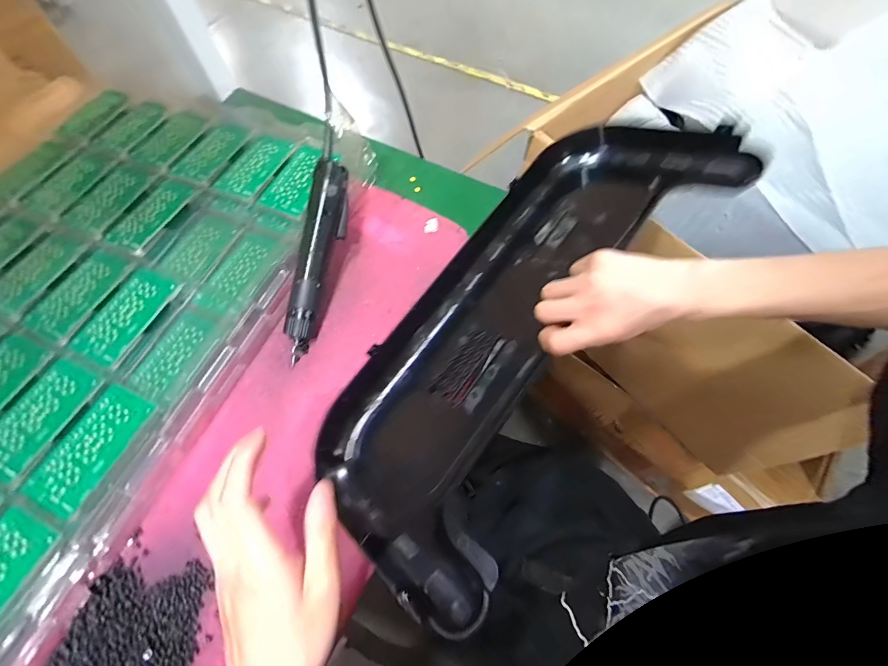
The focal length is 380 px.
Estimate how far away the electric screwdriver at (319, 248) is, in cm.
42.7
